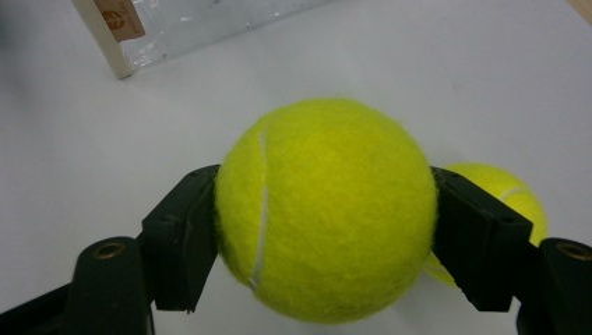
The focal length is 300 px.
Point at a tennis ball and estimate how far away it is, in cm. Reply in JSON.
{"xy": [326, 186], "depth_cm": 5.6}
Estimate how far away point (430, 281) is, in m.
0.18
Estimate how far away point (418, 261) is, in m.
0.07
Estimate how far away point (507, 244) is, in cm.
6.5
